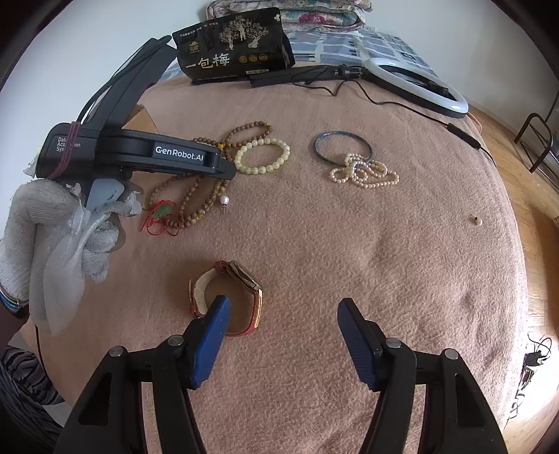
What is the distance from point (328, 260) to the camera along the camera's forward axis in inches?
6.76

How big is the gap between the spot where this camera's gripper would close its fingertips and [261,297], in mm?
28

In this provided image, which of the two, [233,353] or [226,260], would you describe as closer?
[233,353]

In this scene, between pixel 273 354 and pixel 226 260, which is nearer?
pixel 273 354

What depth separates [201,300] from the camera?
16.2cm

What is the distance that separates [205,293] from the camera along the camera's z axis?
169mm

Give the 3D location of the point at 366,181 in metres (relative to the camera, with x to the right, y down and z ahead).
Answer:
(0.087, -0.062, 0.202)

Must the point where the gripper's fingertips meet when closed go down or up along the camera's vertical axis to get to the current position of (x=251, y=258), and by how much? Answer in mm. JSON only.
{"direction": "up", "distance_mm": 23}

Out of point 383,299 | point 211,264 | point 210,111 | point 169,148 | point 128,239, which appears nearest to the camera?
point 169,148

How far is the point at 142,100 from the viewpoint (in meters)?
0.381

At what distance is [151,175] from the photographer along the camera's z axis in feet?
0.786

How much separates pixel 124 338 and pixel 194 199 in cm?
16.4

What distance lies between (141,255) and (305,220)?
0.560 feet

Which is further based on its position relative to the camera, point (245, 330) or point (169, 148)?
point (245, 330)

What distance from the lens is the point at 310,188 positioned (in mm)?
203

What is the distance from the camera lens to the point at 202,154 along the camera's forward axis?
129 millimetres

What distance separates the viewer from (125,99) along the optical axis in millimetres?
81

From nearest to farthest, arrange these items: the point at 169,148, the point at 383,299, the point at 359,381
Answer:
the point at 169,148, the point at 359,381, the point at 383,299

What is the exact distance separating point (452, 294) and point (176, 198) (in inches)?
11.77

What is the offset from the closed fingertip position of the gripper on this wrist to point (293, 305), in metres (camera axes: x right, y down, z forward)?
(0.009, 0.012, 0.031)

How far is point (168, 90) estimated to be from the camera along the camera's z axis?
0.374 meters

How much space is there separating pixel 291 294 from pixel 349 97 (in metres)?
0.314

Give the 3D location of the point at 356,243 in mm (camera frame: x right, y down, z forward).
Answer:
(64, 1, 176)

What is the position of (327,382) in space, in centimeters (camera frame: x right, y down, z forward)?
(3.4, 10.4, 13.3)

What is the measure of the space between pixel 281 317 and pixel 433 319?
0.426 ft

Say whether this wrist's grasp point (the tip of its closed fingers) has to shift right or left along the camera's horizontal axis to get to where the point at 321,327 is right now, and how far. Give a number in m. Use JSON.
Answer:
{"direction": "right", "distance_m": 0.029}
